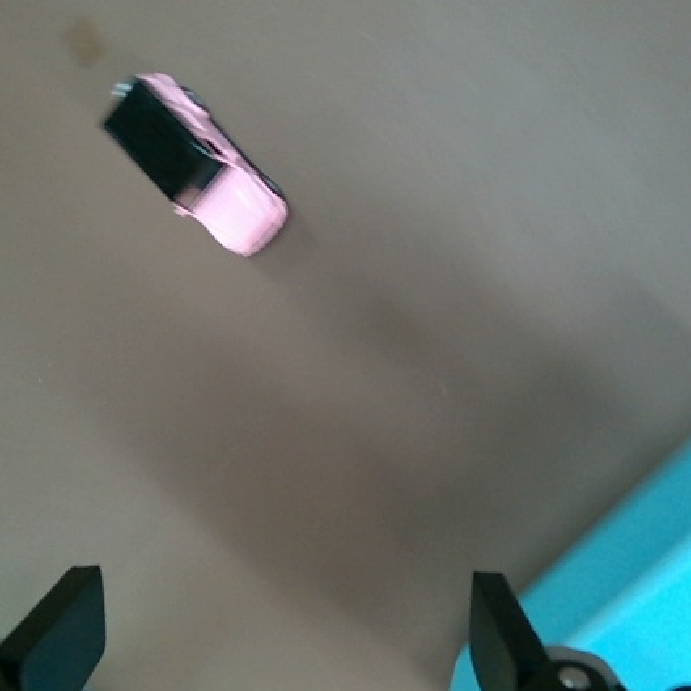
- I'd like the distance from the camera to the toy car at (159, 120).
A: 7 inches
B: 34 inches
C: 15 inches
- C: 15 inches
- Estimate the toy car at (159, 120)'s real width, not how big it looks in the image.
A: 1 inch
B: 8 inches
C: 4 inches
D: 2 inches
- D: 2 inches
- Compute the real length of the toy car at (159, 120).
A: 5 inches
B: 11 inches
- A: 5 inches
